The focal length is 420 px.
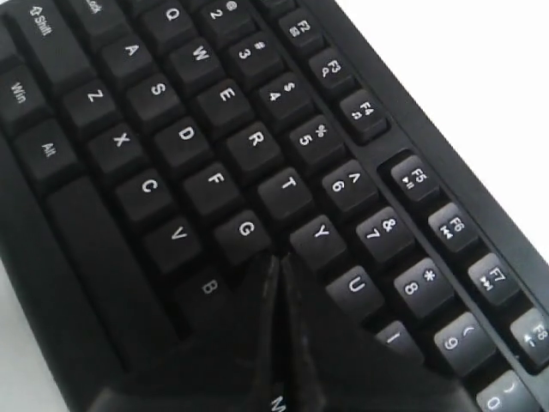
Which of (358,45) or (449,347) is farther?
(358,45)

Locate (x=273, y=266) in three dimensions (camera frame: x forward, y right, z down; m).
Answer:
(0.106, 0.000, 0.019)

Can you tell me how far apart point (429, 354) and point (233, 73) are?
0.108 m

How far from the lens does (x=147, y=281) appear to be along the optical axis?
126mm

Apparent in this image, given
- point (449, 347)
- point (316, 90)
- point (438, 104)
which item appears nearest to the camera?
point (449, 347)

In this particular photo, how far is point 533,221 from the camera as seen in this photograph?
158mm

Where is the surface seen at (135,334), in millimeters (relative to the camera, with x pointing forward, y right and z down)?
(122, -40, 42)

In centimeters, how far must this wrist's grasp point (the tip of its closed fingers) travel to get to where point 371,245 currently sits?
3.4

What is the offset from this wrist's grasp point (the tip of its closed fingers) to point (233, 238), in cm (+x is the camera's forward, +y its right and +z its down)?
(0.9, -1.4, -1.9)

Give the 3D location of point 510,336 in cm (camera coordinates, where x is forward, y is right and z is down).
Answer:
(12.3, 6.8, 4.2)

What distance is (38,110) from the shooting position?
0.462ft

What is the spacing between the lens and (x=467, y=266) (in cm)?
12.8

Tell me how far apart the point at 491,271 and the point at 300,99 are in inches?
3.13

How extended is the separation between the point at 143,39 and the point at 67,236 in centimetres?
7.2

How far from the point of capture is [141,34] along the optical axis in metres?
0.150

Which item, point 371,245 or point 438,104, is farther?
point 438,104

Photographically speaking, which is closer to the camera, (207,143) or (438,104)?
(207,143)

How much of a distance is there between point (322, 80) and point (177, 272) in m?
0.079

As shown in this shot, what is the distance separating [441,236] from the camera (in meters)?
0.130

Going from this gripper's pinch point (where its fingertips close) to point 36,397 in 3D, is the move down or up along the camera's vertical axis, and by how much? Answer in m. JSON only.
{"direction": "down", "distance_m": 0.032}

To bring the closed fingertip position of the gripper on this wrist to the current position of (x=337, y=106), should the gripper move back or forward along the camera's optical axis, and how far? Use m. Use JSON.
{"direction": "forward", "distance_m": 0.021}

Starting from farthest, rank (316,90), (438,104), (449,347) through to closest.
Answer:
(438,104)
(316,90)
(449,347)

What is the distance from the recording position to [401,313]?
0.125 metres

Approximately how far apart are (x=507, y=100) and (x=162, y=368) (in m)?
0.167

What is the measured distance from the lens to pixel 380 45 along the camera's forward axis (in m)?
0.174

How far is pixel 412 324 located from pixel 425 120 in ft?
0.218

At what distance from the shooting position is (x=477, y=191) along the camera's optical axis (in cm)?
13.6
